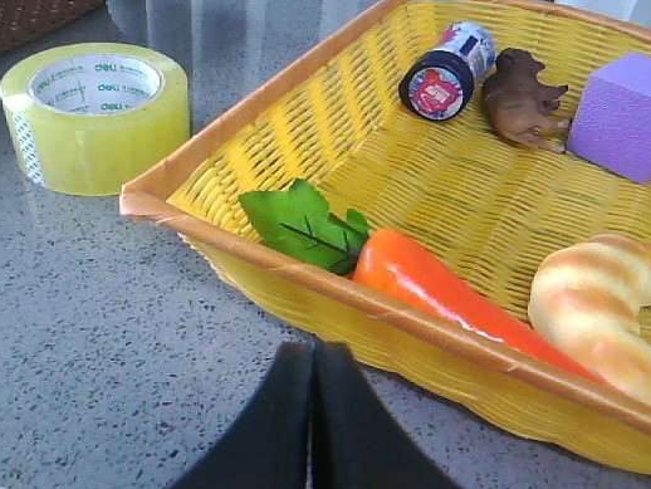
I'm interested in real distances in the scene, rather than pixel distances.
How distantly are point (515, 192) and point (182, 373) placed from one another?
0.806 ft

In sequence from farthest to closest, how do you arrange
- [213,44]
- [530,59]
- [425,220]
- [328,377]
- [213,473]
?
[213,44] → [530,59] → [425,220] → [328,377] → [213,473]

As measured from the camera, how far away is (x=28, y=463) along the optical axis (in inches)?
10.12

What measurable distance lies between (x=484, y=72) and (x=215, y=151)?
26.2cm

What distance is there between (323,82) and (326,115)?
0.065 feet

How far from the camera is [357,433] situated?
0.262ft

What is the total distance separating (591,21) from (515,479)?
0.376 meters

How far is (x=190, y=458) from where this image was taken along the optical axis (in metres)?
0.264

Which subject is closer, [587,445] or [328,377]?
[328,377]

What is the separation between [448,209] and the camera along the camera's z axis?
39.4 centimetres

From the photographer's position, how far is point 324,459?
0.252 feet

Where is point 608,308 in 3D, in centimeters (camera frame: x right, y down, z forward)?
(12.8, 2.9, 28.6)

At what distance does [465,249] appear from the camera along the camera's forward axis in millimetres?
366

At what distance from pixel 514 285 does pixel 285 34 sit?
1.161 feet

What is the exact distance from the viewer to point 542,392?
22.7 cm

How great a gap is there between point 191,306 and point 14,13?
31.7cm

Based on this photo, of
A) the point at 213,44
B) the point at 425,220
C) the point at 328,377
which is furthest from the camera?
the point at 213,44

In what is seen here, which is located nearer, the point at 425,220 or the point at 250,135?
the point at 250,135

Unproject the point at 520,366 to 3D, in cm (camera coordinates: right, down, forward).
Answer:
(6.7, 4.2, 21.4)

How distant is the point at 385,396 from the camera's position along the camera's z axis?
0.968 feet

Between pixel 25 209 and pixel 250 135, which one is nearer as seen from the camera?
pixel 250 135

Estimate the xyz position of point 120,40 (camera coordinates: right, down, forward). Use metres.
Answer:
(-0.179, -0.178, 0.537)

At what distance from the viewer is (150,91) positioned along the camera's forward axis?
426 millimetres
